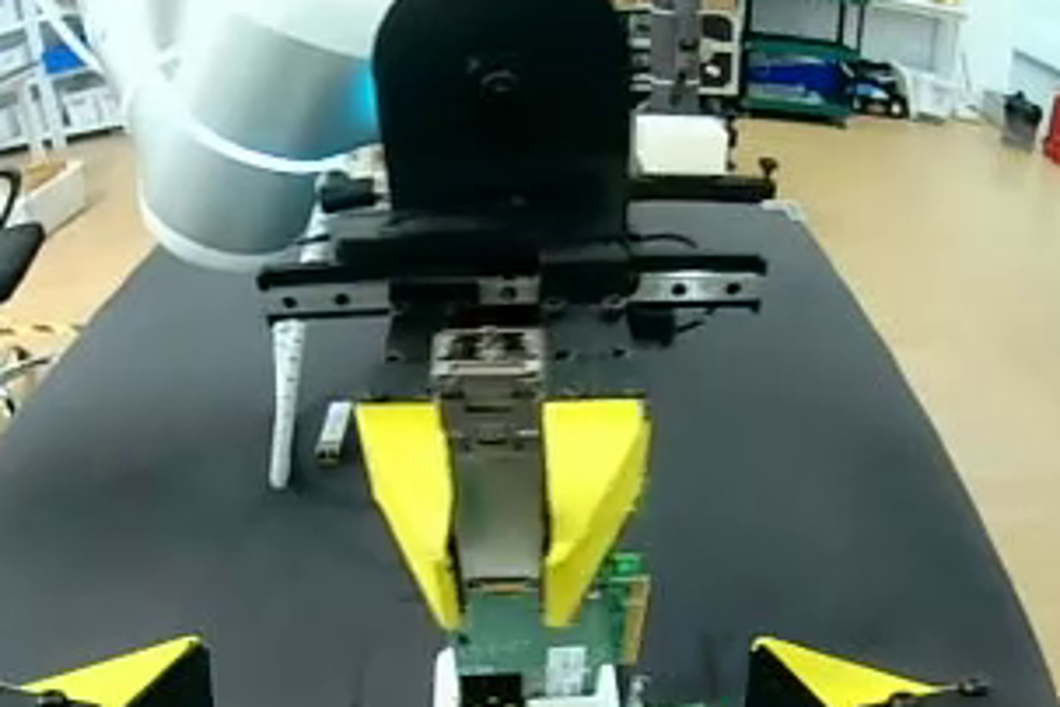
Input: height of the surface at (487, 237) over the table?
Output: Its height is 214 mm.
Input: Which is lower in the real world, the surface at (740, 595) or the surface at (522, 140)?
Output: It's the surface at (740, 595).
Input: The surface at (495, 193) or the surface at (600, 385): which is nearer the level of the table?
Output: The surface at (600, 385) is lower.
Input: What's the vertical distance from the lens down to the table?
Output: The camera is at 295 mm.
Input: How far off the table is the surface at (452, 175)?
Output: It's 225 mm up.
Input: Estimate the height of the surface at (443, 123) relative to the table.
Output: Its height is 241 mm.
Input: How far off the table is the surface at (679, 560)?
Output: It's 0 mm up.
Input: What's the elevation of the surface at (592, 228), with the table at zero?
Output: Its height is 211 mm.
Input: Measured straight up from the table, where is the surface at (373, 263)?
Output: Its height is 209 mm.
